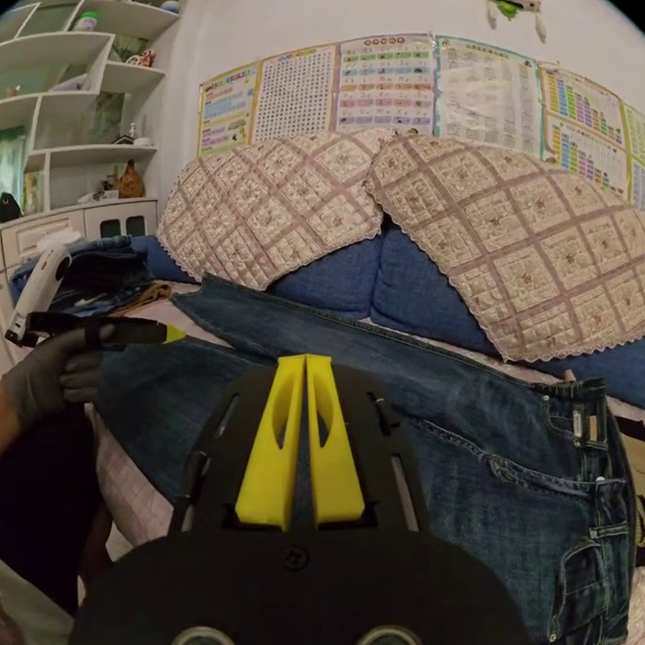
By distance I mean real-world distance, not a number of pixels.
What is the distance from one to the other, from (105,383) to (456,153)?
135.0 centimetres

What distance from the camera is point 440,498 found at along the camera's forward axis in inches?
12.72

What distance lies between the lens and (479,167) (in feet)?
2.533

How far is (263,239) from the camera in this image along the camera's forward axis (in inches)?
41.39

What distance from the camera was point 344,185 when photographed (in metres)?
0.982

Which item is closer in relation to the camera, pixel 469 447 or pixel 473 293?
pixel 469 447

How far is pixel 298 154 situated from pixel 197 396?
108.2 centimetres

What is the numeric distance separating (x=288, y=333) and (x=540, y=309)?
0.827 m

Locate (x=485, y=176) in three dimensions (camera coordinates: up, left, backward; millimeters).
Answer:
(548, -590, -761)

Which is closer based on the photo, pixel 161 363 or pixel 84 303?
pixel 161 363

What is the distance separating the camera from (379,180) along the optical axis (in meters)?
0.959

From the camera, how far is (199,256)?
3.871ft

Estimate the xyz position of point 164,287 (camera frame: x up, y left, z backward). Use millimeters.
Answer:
(196, 775, -1135)

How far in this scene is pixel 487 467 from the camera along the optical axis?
0.373 metres

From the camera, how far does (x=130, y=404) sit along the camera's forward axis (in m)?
0.445

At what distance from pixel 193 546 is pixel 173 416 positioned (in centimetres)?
50.7

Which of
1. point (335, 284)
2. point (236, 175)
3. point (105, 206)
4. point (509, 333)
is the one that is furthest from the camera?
point (105, 206)

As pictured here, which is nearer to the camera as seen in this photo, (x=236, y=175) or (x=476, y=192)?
(x=476, y=192)

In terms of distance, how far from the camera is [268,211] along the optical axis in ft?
3.483

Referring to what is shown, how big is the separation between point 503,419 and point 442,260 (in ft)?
1.750

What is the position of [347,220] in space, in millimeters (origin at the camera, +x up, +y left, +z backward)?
(402, -99, -973)

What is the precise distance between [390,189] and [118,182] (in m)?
2.292

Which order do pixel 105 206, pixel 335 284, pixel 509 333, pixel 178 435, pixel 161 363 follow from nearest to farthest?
pixel 178 435, pixel 161 363, pixel 509 333, pixel 335 284, pixel 105 206
